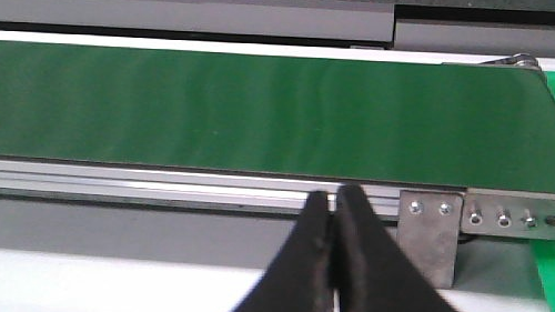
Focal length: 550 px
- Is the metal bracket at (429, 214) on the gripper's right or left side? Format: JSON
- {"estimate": "right"}
